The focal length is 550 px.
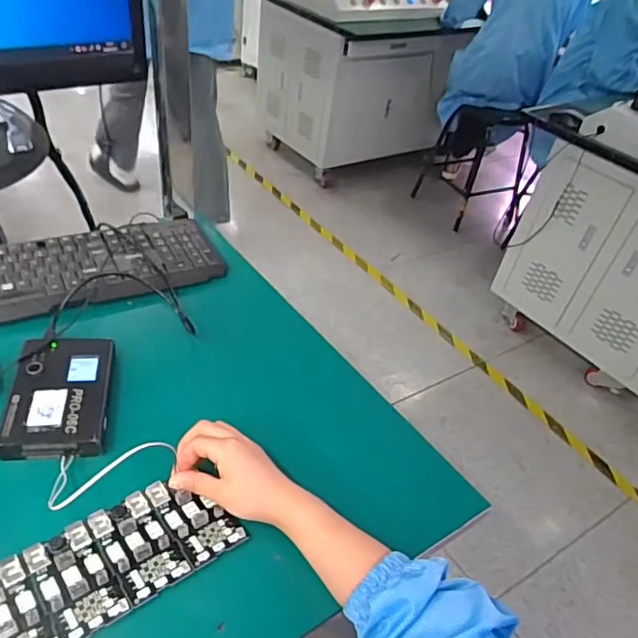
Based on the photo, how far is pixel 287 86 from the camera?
8.543ft

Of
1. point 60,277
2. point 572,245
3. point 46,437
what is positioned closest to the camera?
point 46,437

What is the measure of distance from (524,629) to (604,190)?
46.06 inches

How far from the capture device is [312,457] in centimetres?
57.6

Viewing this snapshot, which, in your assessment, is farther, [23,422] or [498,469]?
[498,469]

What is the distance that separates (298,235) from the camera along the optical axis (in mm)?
2196

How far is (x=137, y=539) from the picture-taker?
460 millimetres

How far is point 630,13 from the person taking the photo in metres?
1.933

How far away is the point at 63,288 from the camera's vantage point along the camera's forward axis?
69.2 centimetres

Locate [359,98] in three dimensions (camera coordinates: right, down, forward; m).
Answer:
(0.165, -0.929, 2.486)

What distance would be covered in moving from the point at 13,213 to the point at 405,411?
195.1cm

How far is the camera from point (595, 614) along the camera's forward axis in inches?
50.08

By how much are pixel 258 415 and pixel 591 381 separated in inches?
58.46

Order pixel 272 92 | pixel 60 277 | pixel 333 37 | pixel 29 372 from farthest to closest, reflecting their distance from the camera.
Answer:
pixel 272 92 > pixel 333 37 > pixel 60 277 > pixel 29 372

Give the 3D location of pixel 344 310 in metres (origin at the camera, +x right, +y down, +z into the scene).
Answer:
(0.084, -0.021, 1.939)

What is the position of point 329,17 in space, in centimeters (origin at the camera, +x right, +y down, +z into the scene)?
(3.4, -113.6, 224.2)

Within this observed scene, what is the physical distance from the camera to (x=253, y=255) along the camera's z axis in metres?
2.233

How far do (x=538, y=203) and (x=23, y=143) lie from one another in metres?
1.536

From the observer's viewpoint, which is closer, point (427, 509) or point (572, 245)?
point (427, 509)

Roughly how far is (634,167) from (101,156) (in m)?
1.896

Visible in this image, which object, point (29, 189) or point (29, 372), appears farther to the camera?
point (29, 189)

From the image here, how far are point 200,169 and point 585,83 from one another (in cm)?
134.9

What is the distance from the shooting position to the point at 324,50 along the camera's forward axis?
2351 millimetres
